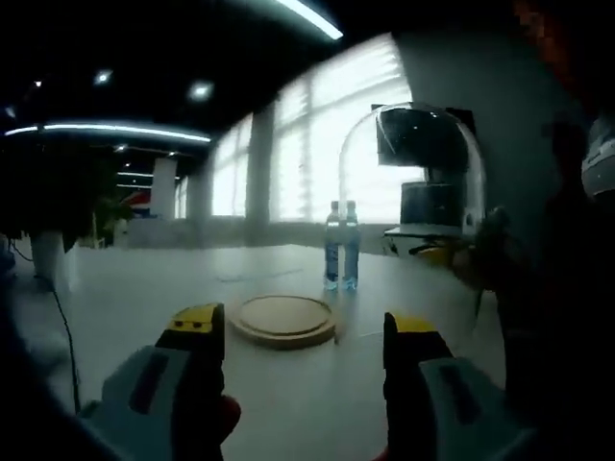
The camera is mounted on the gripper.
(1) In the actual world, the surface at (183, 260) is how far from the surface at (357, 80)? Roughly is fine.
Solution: roughly 77 in
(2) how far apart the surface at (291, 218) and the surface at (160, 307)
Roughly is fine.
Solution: roughly 73 in
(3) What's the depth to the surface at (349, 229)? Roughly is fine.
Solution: roughly 18 in
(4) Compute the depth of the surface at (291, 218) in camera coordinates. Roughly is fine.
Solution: roughly 84 in
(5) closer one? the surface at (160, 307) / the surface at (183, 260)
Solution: the surface at (160, 307)
